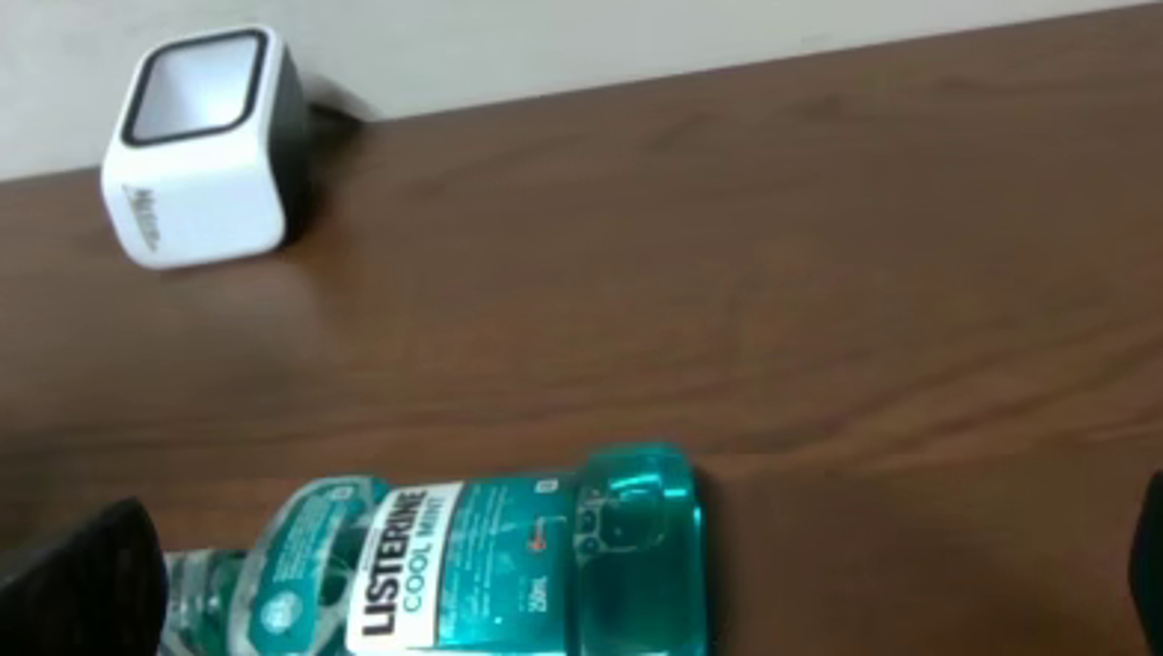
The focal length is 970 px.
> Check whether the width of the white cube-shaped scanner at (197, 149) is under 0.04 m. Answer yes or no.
no
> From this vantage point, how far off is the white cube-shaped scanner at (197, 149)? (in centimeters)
Around 47.1 cm.
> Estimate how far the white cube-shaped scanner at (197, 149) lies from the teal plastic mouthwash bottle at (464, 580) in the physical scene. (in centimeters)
Close to 30.4 cm.
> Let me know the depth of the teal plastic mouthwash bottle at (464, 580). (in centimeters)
25.4 cm.
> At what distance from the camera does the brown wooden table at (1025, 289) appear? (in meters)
Close to 0.375 m.
